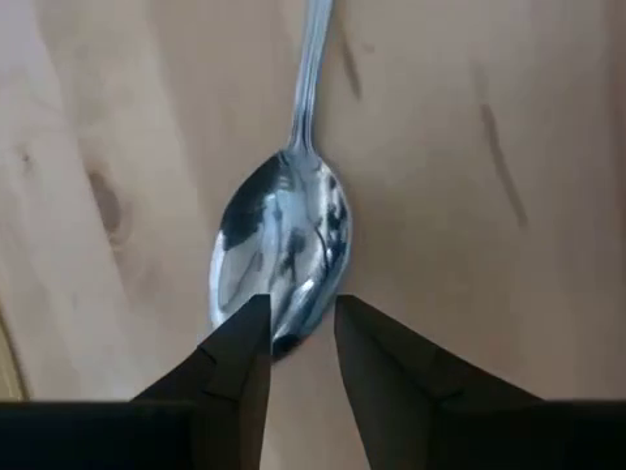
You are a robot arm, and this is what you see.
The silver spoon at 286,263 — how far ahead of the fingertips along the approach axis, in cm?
The axial distance from the jaws to the silver spoon at 286,263 is 1.2 centimeters.
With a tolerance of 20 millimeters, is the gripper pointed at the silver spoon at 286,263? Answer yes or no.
yes
